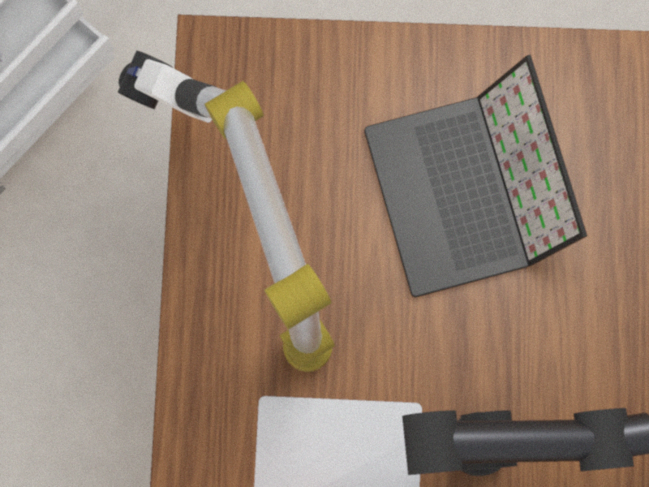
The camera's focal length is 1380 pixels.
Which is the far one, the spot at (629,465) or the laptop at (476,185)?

The laptop at (476,185) is further.

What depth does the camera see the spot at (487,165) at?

It's about 2.39 m away.

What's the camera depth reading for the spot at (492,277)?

About 2.37 m from the camera.

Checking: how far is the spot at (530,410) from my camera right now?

Close to 2.33 m.

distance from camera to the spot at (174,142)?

Looks like 2.41 m.

